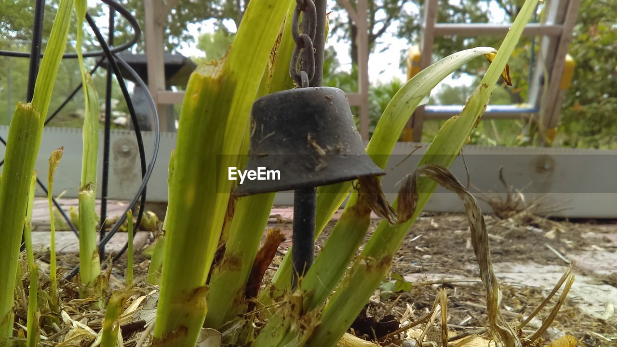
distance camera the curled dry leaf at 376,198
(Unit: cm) 24.5 cm.
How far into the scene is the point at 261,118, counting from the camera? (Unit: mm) 236 mm.
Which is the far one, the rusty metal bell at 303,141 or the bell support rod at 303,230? The bell support rod.
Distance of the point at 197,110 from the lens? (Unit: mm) 201 mm.
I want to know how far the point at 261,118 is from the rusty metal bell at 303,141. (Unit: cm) 2.5 cm.
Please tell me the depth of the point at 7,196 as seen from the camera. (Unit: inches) 10.3 in.
